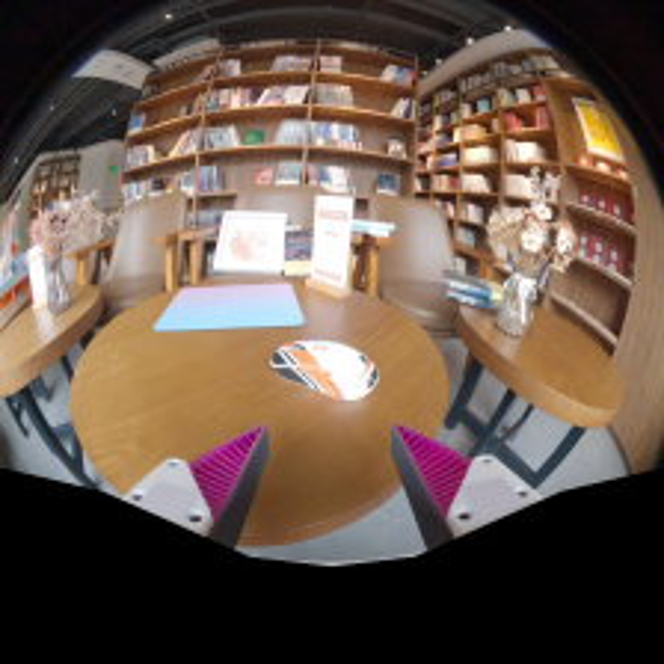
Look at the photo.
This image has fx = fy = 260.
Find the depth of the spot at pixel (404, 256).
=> Roughly 114.1 cm.
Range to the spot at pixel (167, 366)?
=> The camera is 28.4 cm from the spot at pixel (167, 366).
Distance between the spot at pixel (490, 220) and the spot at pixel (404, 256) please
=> approx 74.9 cm
